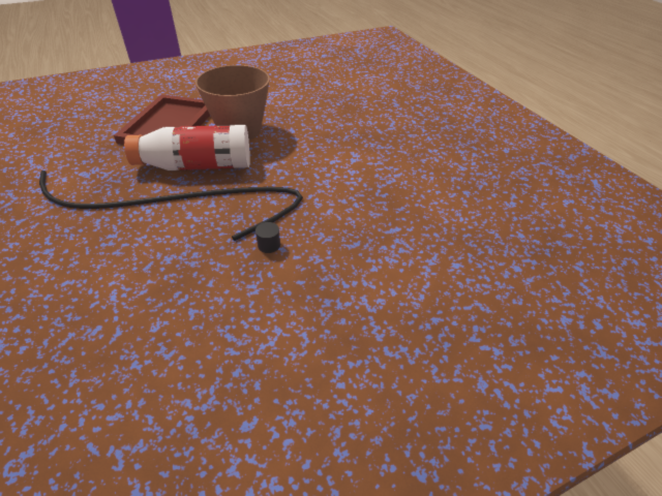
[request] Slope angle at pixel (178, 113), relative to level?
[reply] 0°
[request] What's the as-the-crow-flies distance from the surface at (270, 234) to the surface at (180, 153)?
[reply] 14.5cm
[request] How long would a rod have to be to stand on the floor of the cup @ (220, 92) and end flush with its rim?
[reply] 5.6cm
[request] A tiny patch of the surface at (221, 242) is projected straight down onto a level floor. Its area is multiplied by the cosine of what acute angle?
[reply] 0°
